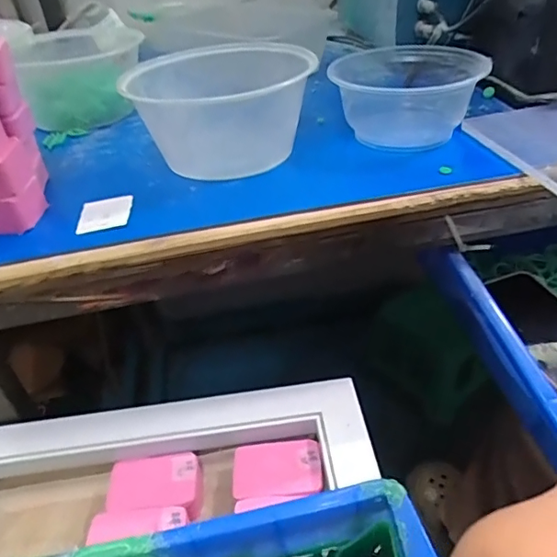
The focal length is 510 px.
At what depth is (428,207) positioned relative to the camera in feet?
1.279

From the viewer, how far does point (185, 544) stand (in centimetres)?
28.4

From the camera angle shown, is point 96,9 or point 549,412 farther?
point 96,9

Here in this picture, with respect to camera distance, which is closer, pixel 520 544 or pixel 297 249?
pixel 520 544

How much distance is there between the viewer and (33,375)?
876 millimetres

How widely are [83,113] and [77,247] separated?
248 millimetres

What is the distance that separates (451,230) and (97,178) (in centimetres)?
31.9

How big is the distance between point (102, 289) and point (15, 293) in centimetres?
5.9

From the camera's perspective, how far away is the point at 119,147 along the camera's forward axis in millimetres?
510

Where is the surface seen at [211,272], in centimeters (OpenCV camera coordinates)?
(-5.1, -0.5, 39.2)

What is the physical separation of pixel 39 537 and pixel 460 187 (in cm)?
43.0

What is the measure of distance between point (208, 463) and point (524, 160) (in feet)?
1.183

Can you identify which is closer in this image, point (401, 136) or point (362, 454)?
point (362, 454)

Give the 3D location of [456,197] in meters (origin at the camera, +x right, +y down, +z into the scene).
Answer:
(0.136, -0.062, 0.392)

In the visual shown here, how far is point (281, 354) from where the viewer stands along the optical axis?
145.2 centimetres

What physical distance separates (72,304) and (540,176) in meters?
0.370

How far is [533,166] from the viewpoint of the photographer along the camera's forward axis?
15.84 inches

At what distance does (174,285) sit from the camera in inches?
15.41

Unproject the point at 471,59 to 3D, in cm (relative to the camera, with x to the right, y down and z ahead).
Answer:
(17.7, -20.0, 46.7)

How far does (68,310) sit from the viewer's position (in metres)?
0.387

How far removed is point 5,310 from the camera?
14.79 inches

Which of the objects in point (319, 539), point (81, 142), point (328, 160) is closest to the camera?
point (319, 539)

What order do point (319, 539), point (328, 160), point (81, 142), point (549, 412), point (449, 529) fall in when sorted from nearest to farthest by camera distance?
point (319, 539), point (549, 412), point (328, 160), point (81, 142), point (449, 529)
